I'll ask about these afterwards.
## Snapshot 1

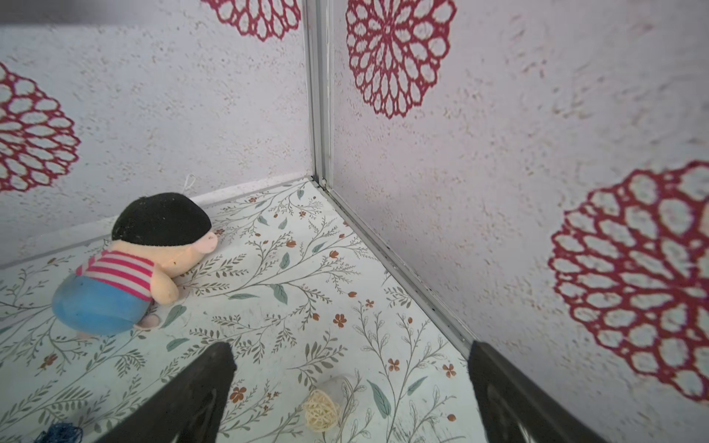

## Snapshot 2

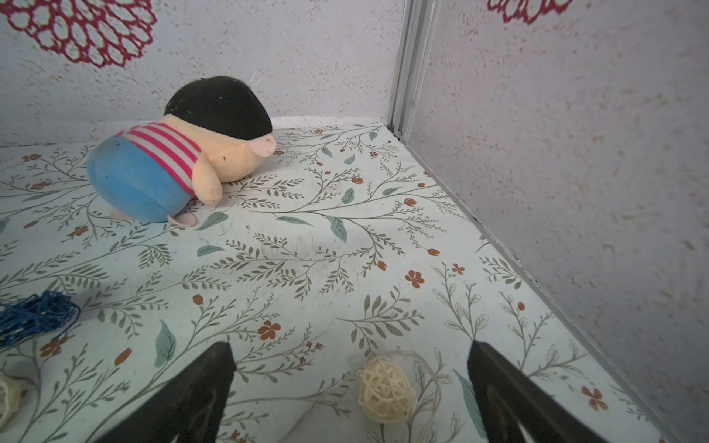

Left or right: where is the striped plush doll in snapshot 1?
left

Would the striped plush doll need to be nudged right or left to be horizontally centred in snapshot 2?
right

